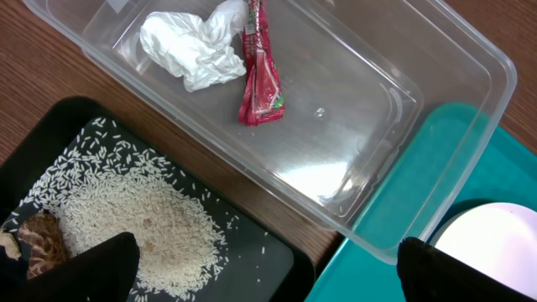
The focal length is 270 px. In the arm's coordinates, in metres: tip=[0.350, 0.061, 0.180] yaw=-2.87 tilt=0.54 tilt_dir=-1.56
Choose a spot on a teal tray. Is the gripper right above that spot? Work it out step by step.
Teal tray: pixel (358, 278)
Spot straight below the gripper: (240, 197)
Offset right in the picture ≈ 0.127 m
Offset up in the picture ≈ -0.086 m
Picture right, in the arm's axes = (cos(yaw), sin(yaw)) = (cos(-2.87), sin(-2.87)) = (-0.963, -0.268)
Picture up, in the arm's axes = (-sin(yaw), cos(yaw)) = (0.268, -0.963)
Move = offset right × picture right + offset up × picture up = 0.127 × (-0.963, -0.268) + (-0.086) × (0.268, -0.963) = (-0.145, 0.049) m
Goal = tip + move = (0.350, 0.061) + (-0.145, 0.049) = (0.205, 0.110) m
Length of the move = √((-0.145)² + 0.049²) = 0.153 m
Lined up (within 0.02 m)? 0.153 ≥ 0.02, so no
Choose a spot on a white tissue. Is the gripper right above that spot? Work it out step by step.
White tissue: pixel (185, 42)
Spot straight below the gripper: (240, 197)
Offset right in the picture ≈ -0.050 m
Offset up in the picture ≈ 0.130 m
Picture right, in the arm's axes = (cos(yaw), sin(yaw)) = (cos(-2.87), sin(-2.87)) = (-0.963, -0.268)
Picture up, in the arm's axes = (-sin(yaw), cos(yaw)) = (0.268, -0.963)
Move = offset right × picture right + offset up × picture up = -0.050 × (-0.963, -0.268) + 0.130 × (0.268, -0.963) = (0.083, -0.112) m
Goal = tip + move = (0.350, 0.061) + (0.083, -0.112) = (0.433, -0.051) m
Length of the move = √(0.083² + (-0.112)²) = 0.139 m
Lined up (within 0.02 m)? 0.139 ≥ 0.02, so no
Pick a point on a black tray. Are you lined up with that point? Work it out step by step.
Black tray: pixel (282, 267)
Spot straight below the gripper: (240, 197)
Offset right in the picture ≈ 0.043 m
Offset up in the picture ≈ -0.071 m
Picture right, in the arm's axes = (cos(yaw), sin(yaw)) = (cos(-2.87), sin(-2.87)) = (-0.963, -0.268)
Picture up, in the arm's axes = (-sin(yaw), cos(yaw)) = (0.268, -0.963)
Move = offset right × picture right + offset up × picture up = 0.043 × (-0.963, -0.268) + (-0.071) × (0.268, -0.963) = (-0.060, 0.057) m
Goal = tip + move = (0.350, 0.061) + (-0.060, 0.057) = (0.290, 0.118) m
Length of the move = √((-0.060)² + 0.057²) = 0.083 m
Lined up (within 0.02 m)? 0.083 ≥ 0.02, so no
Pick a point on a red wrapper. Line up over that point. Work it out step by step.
Red wrapper: pixel (263, 101)
Spot straight below the gripper: (240, 197)
Offset right in the picture ≈ 0.017 m
Offset up in the picture ≈ 0.090 m
Picture right, in the arm's axes = (cos(yaw), sin(yaw)) = (cos(-2.87), sin(-2.87)) = (-0.963, -0.268)
Picture up, in the arm's axes = (-sin(yaw), cos(yaw)) = (0.268, -0.963)
Move = offset right × picture right + offset up × picture up = 0.017 × (-0.963, -0.268) + 0.090 × (0.268, -0.963) = (0.008, -0.091) m
Goal = tip + move = (0.350, 0.061) + (0.008, -0.091) = (0.358, -0.030) m
Length of the move = √(0.008² + (-0.091)²) = 0.091 m
Already lined up (within 0.02 m)? 0.091 ≥ 0.02, so no
